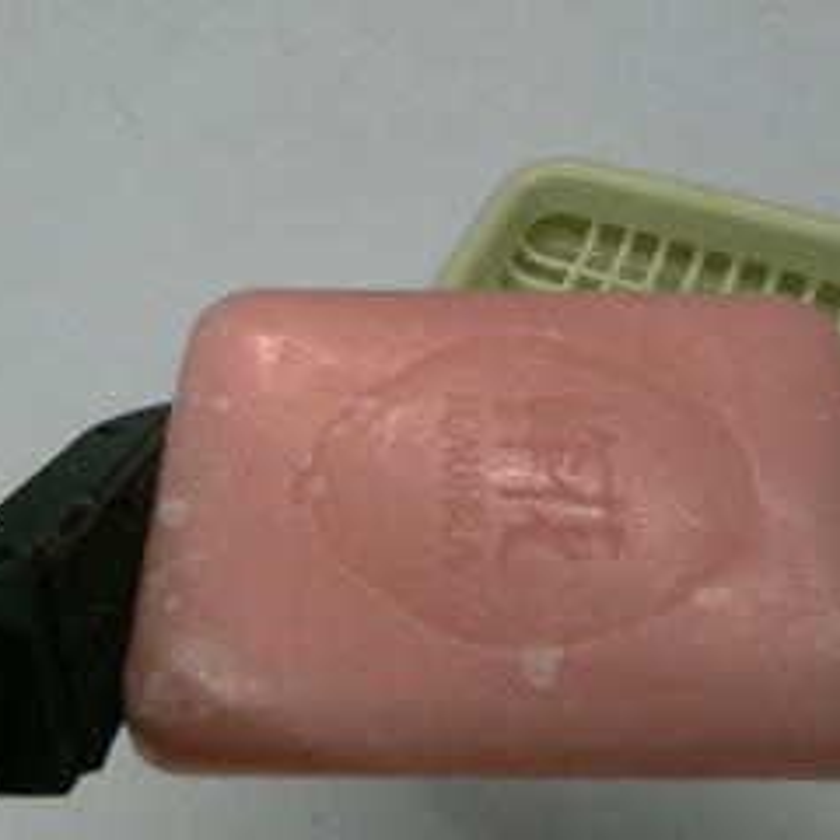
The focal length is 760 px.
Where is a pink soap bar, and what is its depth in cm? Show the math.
Pixel: (526, 551)
Edges: (531, 771), (535, 295)
Apparent size = sqrt((535 - 531)**2 + (771 - 295)**2) = 476 px
Real size ~ 4.7 cm
Distance = focal length * real size / apparent size = 760 * 4.7 / 476 = 7.5 cm
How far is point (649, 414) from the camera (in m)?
0.07
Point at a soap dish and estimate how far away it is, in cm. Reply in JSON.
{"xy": [582, 225], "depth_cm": 21.6}
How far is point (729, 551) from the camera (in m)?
0.07
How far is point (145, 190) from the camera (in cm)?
27.6
